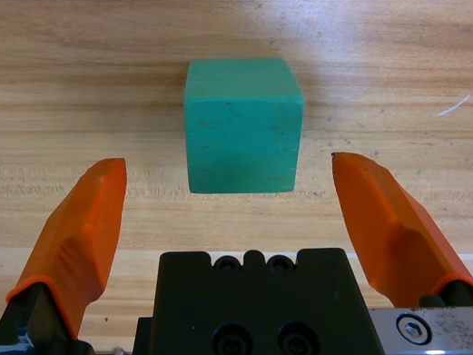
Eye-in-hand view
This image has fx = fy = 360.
> To grasp the green cube, what opening width is needed, in cm? Tell me briefly.
3.9 cm, roughly.
